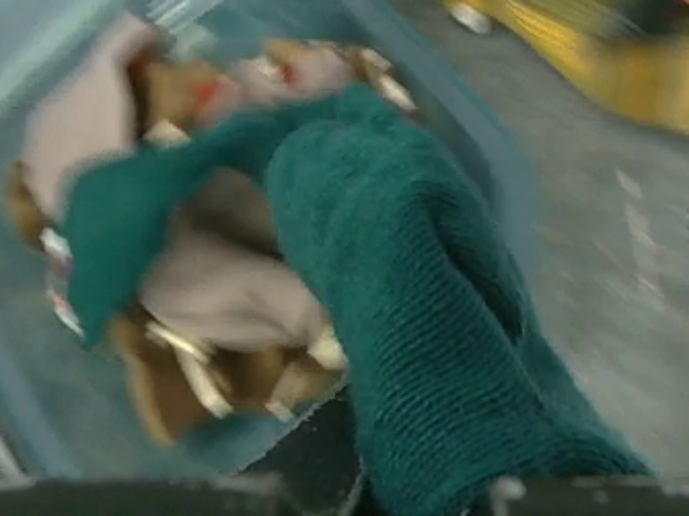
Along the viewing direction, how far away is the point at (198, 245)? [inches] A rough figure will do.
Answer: 15 inches.
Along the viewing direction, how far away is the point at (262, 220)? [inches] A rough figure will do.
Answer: 16 inches.
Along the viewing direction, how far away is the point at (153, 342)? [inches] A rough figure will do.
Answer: 16 inches.
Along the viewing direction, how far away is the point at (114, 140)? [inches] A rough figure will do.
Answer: 16 inches.
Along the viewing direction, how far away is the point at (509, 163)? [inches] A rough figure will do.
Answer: 13 inches.
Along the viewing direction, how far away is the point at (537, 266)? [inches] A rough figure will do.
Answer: 16 inches.
